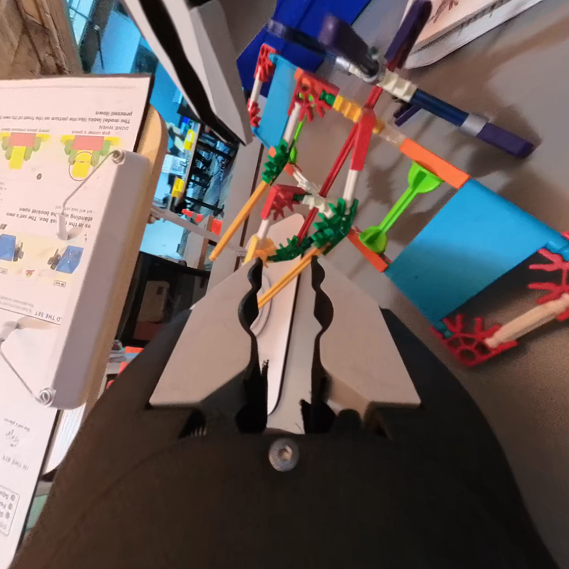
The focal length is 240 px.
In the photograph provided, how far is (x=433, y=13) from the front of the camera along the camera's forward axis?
163 mm

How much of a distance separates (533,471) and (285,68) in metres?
0.22

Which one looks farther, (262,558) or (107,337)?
(107,337)

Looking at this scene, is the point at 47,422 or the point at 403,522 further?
the point at 47,422

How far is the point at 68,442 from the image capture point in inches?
7.61

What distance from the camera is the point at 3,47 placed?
3634 millimetres

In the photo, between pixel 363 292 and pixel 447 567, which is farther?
pixel 363 292

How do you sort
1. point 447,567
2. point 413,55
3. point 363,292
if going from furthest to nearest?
point 413,55, point 363,292, point 447,567

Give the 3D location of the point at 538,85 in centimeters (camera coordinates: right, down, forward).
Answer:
(12.6, -9.9, 12.0)

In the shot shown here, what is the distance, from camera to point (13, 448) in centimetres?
20.1

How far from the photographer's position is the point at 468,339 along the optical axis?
0.12m

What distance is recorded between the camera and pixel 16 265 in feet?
0.76

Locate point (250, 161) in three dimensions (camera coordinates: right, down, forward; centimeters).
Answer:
(-7.1, -25.7, 51.2)

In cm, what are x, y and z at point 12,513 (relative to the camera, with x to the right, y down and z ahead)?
(-21.1, 17.8, 19.2)

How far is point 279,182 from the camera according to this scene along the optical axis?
1.167ft

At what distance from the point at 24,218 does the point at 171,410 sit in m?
0.30

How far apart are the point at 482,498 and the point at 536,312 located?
84mm

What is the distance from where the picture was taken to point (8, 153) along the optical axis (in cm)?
25.6

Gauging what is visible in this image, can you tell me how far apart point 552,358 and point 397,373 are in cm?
8.0

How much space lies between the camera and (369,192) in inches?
7.95

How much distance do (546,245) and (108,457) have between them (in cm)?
15.0

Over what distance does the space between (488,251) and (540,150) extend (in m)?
0.06

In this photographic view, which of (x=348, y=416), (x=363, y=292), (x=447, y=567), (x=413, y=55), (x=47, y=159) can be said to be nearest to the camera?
(x=447, y=567)
